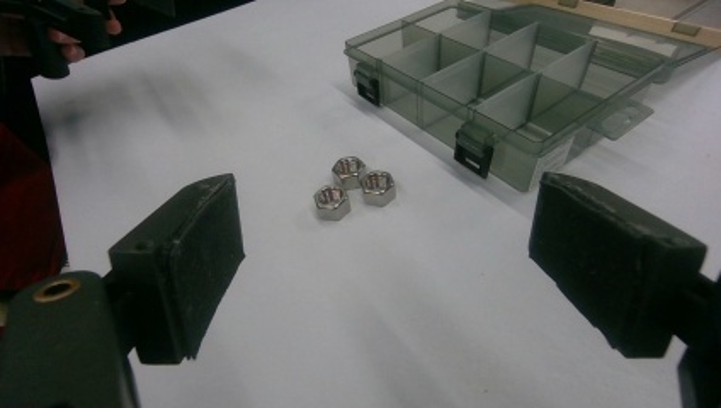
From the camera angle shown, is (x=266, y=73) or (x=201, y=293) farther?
(x=266, y=73)

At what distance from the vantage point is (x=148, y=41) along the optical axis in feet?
1.596

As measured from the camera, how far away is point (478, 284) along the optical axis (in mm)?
193

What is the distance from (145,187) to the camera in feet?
0.916

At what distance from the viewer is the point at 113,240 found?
0.245m

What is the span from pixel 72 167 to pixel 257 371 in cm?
26.1

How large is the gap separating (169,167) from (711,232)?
357 mm

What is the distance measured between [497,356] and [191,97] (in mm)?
354

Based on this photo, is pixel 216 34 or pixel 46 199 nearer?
pixel 46 199

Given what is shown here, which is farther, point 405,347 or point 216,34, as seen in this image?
point 216,34

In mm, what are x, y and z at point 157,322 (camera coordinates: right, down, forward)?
(-37, 22, 67)

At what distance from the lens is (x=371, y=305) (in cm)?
19.1

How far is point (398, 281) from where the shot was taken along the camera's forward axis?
0.653 feet

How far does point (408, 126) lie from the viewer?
292 mm

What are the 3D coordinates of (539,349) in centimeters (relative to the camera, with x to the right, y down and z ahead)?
(8.2, 6.6, 16.7)

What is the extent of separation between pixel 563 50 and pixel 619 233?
0.281m

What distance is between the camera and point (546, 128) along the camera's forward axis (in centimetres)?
26.5

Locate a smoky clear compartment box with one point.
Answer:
[510, 77]
